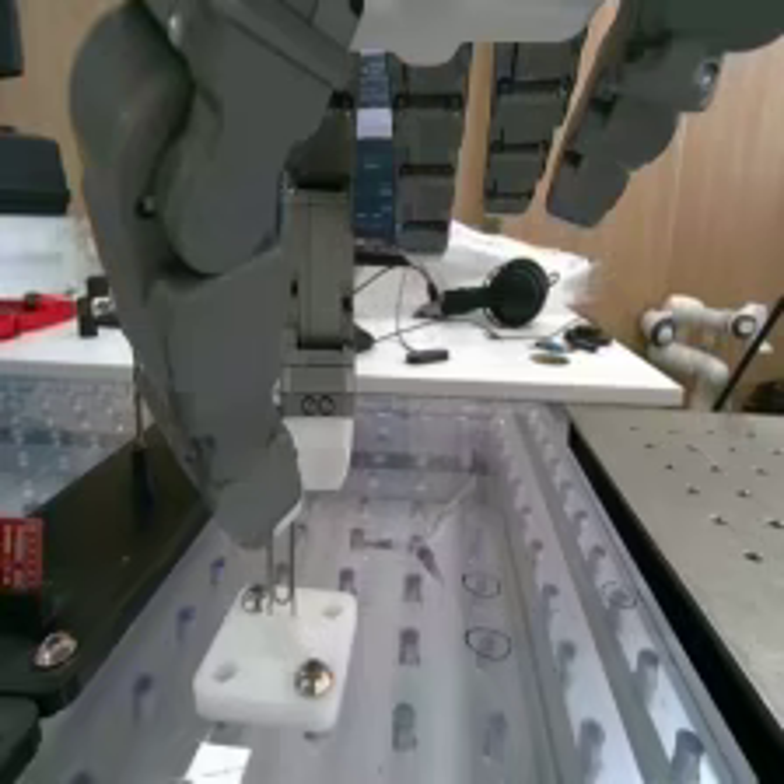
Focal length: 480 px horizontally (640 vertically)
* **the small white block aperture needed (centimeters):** 3.9
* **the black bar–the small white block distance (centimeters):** 8.5
